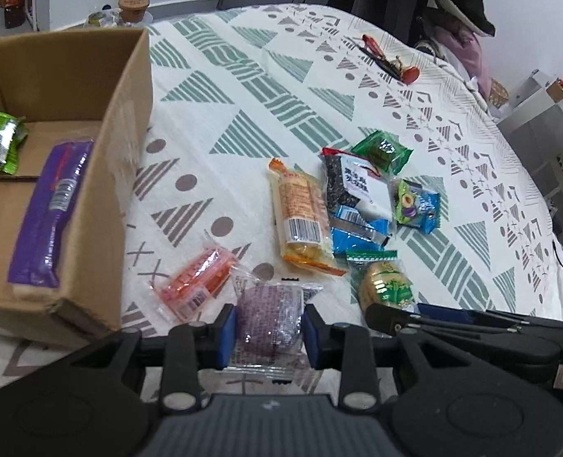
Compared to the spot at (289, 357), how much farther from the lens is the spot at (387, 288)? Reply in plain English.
Around 86 millimetres deeper.

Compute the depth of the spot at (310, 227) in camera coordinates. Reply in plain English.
The camera is 216 millimetres from the spot at (310, 227).

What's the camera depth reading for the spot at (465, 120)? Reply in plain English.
I'd estimate 522 millimetres.

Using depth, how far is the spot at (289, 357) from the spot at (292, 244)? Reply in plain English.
Estimated: 90 millimetres.

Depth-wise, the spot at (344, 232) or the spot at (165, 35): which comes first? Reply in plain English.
It looks like the spot at (344, 232) is nearer.

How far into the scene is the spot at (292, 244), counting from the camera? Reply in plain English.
The depth is 208 millimetres.

